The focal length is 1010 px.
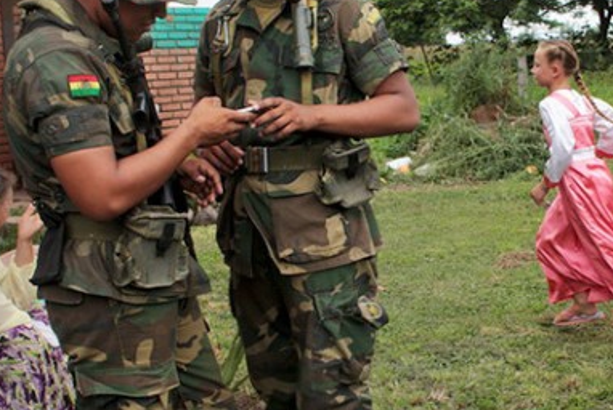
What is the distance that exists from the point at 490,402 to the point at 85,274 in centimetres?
250

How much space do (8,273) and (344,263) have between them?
2153 mm

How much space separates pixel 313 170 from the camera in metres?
3.06

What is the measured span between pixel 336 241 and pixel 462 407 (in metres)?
2.00

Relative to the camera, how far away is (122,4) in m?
2.91

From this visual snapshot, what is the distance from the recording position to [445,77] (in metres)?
14.8

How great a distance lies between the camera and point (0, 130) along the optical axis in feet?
38.8

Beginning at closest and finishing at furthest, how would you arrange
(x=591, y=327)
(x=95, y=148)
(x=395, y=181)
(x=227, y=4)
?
(x=95, y=148) → (x=227, y=4) → (x=591, y=327) → (x=395, y=181)

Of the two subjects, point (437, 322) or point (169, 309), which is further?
point (437, 322)

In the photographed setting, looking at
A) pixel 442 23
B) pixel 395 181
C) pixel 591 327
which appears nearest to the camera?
pixel 591 327

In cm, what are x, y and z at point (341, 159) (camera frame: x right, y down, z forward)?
(11, -14, 304)

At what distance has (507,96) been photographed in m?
14.6

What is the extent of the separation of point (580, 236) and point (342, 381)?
9.93ft

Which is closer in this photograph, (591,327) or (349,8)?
(349,8)

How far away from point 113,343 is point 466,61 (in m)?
12.2

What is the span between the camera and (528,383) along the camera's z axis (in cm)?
497

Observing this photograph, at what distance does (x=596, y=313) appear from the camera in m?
6.04

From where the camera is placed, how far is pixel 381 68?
310cm

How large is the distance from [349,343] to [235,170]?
64cm

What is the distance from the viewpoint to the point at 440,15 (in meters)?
28.7

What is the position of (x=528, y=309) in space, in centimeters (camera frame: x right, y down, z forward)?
(143, 68, 638)

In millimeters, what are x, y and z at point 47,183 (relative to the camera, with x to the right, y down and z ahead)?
(-678, -58, 2827)

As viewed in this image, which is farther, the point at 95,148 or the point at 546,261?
the point at 546,261
